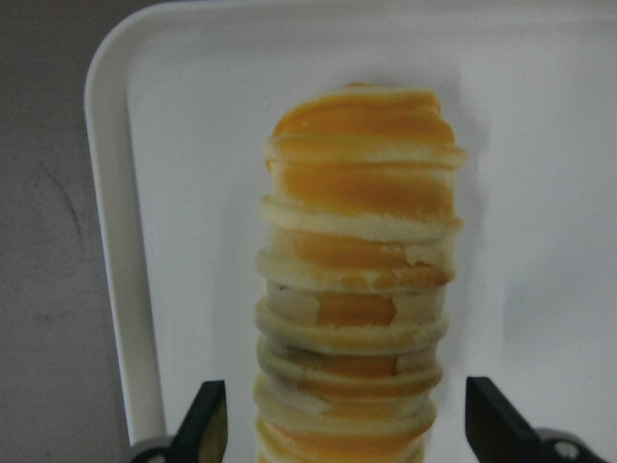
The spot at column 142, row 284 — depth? ~17.7 centimetres
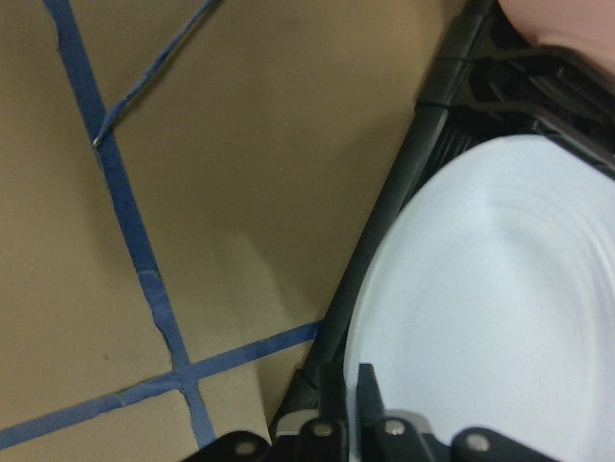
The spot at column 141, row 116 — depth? ~19.5 centimetres
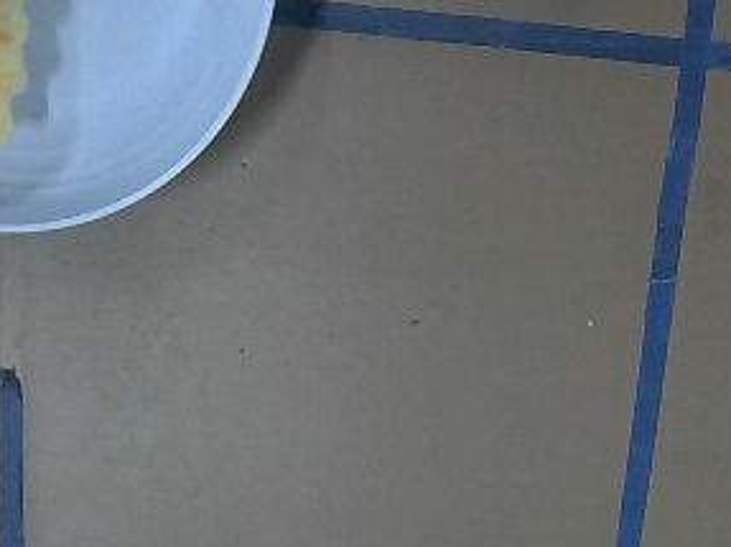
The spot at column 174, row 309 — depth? ~46.4 centimetres
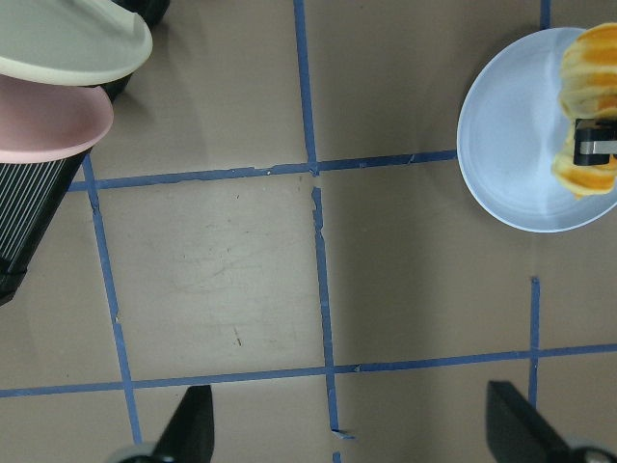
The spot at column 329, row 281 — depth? ~50.2 centimetres
